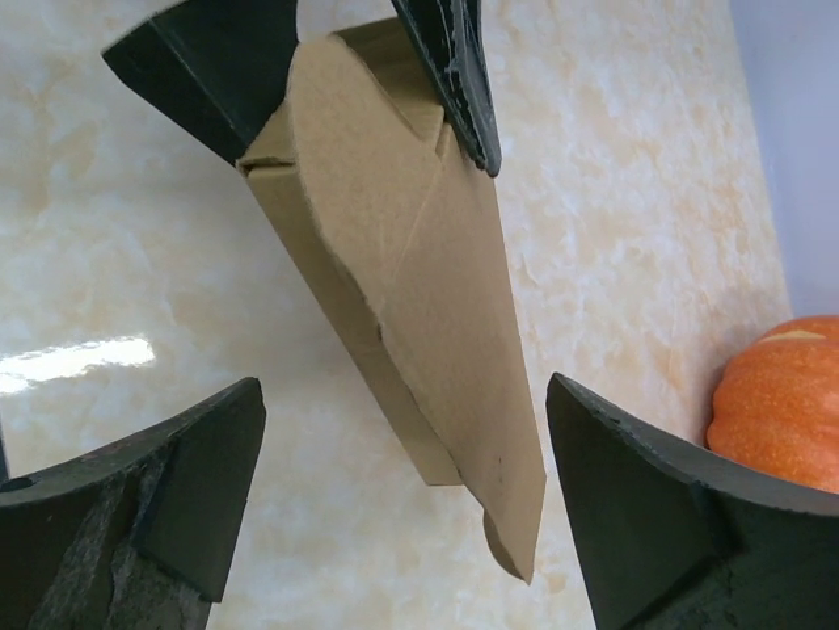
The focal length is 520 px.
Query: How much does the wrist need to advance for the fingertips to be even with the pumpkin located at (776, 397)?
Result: around 4.9in
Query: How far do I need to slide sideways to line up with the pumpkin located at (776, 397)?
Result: right: 11.0in
